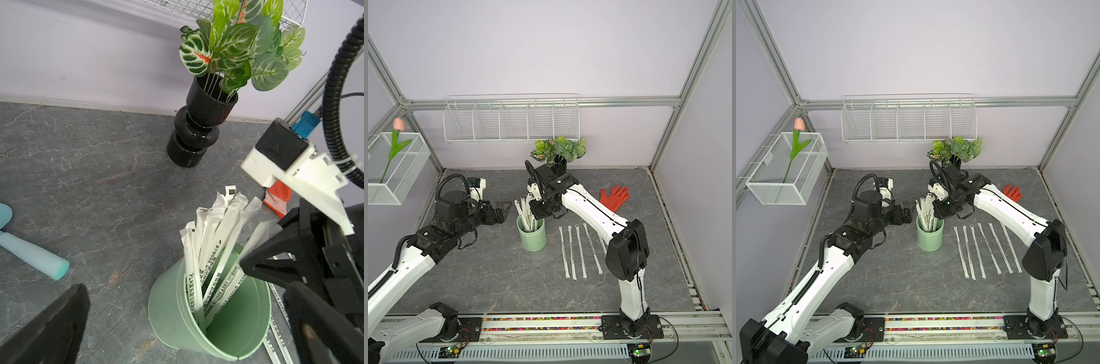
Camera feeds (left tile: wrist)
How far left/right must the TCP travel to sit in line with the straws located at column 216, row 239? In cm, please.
3.3 cm right to line up with the straws located at column 216, row 239.
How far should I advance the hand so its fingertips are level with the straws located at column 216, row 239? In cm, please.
About 9.0 cm, forward only.
